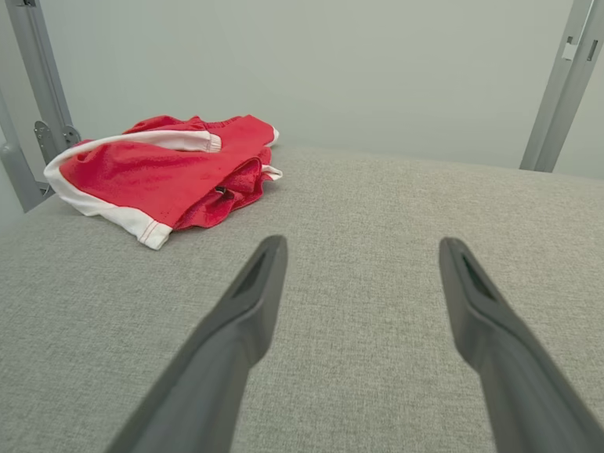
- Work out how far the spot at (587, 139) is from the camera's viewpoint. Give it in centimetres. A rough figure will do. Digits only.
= 68
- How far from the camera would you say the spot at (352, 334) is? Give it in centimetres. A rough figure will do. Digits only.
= 23
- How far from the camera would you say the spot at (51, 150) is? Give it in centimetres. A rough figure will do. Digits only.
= 90
